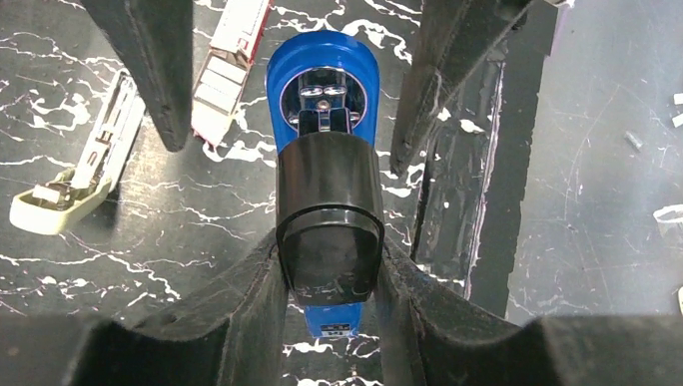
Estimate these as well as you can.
Q1. Estimate depth: the spot at (631, 294).
A1. Roughly 0.535 metres.

Q2. Distance of the spot at (278, 53) relative to the spot at (611, 13)?
A2. Roughly 0.586 metres.

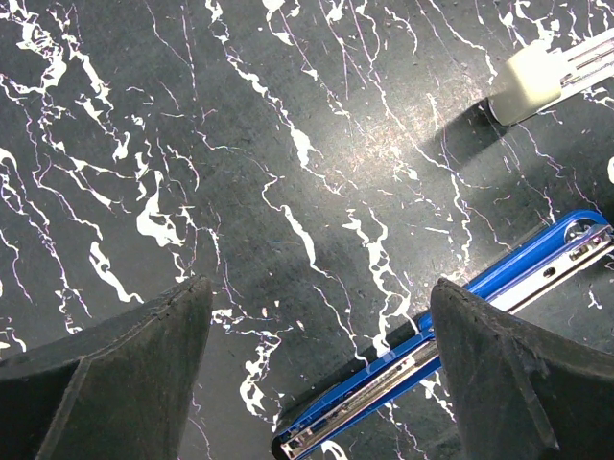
Q3. Estimate depth: the spot at (562, 153).
A3. Roughly 0.293 metres.

Q4. Distance of the spot at (562, 153) relative to the spot at (92, 292)?
A4. Roughly 0.369 metres.

